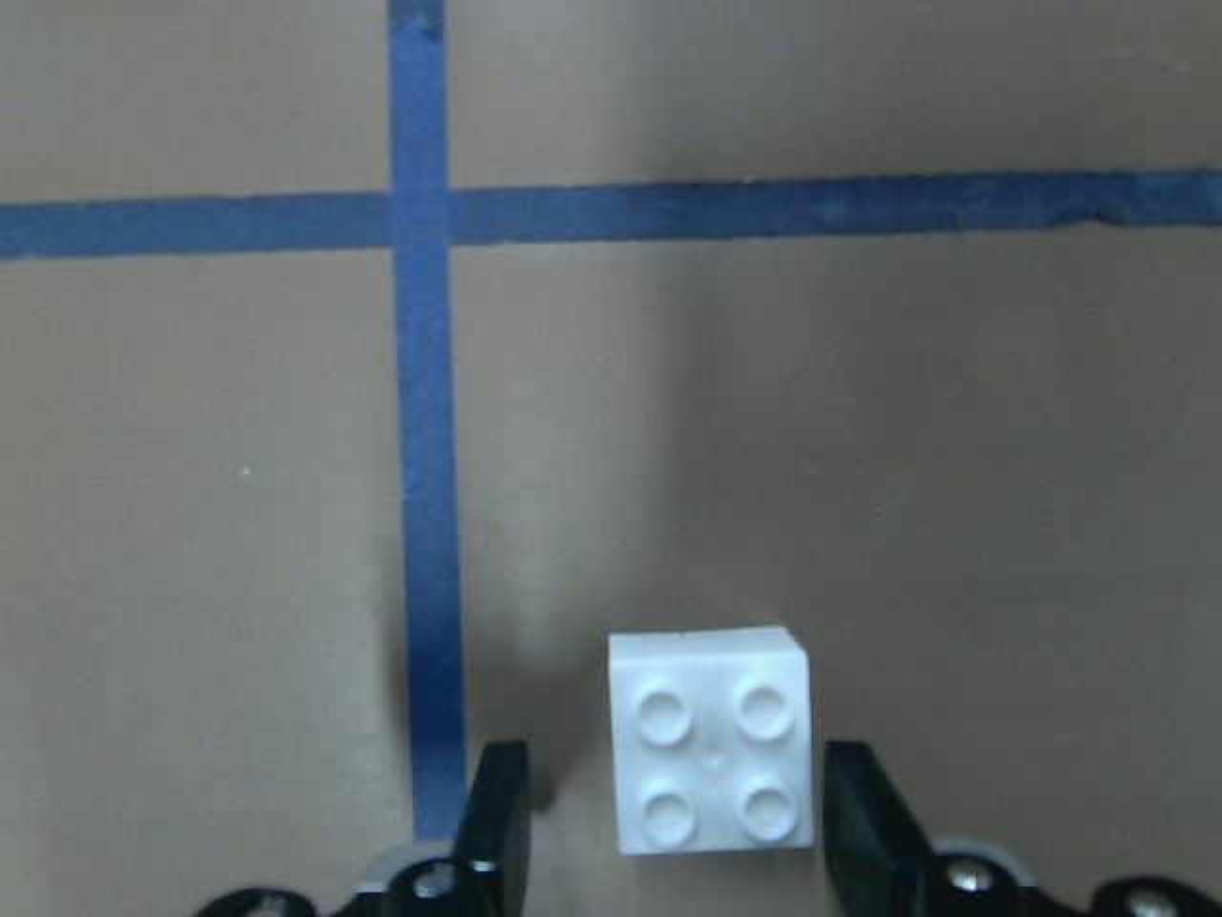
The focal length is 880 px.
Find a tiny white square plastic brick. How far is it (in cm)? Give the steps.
Pixel: (711, 705)
Edges: (706, 632), (718, 849)
Apparent size = sqrt((718 - 706)^2 + (849 - 632)^2) = 217 px
True size: about 3.6 cm
Depth = focal length * true size / apparent size = 880 * 3.6 / 217 = 14.6 cm
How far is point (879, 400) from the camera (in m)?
0.16
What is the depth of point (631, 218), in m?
0.16
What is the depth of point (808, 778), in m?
0.15
